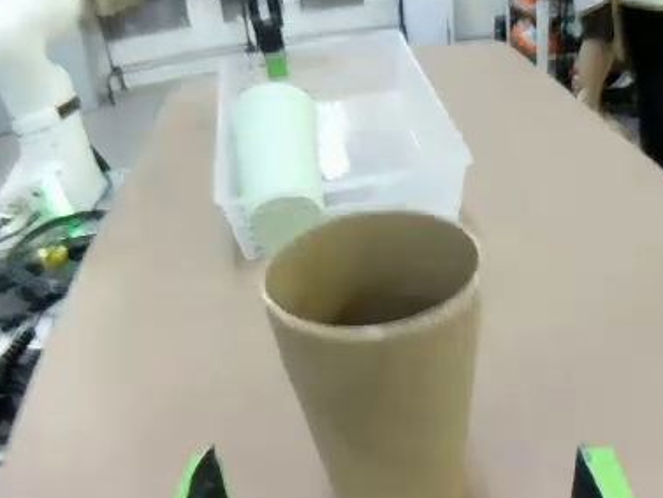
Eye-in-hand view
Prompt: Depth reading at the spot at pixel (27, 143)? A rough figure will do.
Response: I'd estimate 919mm.

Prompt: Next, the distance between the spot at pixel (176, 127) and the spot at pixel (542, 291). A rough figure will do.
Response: It's about 603mm.

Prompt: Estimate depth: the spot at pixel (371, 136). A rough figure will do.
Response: It's 753mm away.

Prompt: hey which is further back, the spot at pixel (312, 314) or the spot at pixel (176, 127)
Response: The spot at pixel (176, 127) is the more distant one.

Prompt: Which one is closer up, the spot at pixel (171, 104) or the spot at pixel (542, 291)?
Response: That's the spot at pixel (542, 291).

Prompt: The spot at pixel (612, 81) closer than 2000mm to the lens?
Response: Nope

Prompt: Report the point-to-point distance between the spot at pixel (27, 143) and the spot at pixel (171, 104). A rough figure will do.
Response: It comes to 240mm.

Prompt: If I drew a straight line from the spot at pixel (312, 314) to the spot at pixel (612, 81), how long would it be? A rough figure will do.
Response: Roughly 2848mm.

